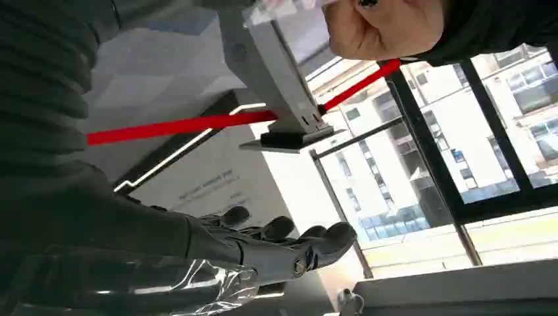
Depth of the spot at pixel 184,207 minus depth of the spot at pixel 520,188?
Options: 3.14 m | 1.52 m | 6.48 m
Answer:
1.52 m
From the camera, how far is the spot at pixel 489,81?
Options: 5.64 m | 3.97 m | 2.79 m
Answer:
2.79 m
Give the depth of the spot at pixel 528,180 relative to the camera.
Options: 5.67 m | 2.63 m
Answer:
2.63 m
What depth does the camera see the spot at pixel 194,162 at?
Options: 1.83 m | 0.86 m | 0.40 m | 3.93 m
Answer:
3.93 m
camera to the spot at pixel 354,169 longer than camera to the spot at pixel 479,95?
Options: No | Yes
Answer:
Yes
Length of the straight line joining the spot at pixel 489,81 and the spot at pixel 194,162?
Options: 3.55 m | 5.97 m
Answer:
3.55 m
